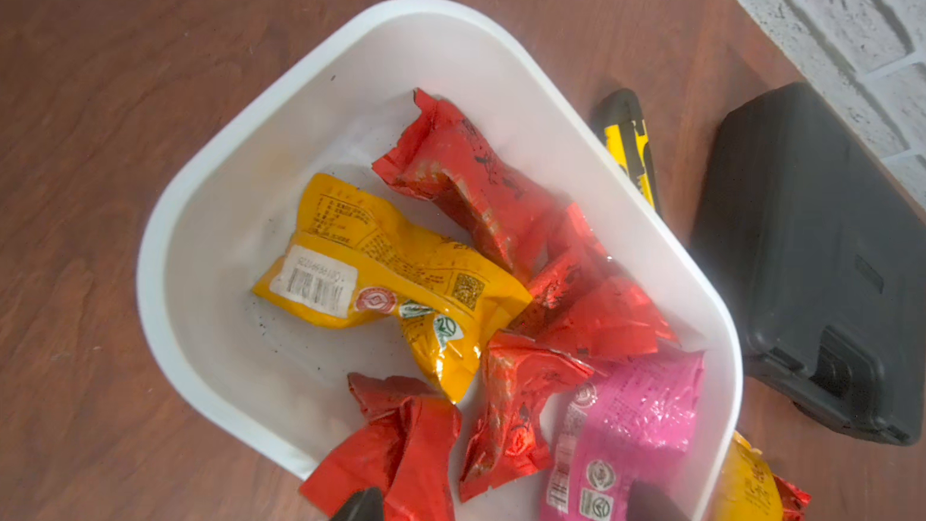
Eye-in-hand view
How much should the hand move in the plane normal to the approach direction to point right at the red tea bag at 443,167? 2.8 cm to the left, 4.8 cm up.
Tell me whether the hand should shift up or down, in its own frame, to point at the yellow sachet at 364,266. Up.
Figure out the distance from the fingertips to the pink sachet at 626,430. 13.9 cm.
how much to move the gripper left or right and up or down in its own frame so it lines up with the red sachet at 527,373 0.8 cm to the right, 2.7 cm down.
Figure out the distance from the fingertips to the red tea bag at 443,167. 12.1 cm.
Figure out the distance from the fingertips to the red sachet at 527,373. 7.8 cm.
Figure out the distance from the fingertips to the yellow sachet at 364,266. 9.3 cm.
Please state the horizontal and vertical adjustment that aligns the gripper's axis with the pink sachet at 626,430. 6.3 cm to the right, 8.1 cm down.
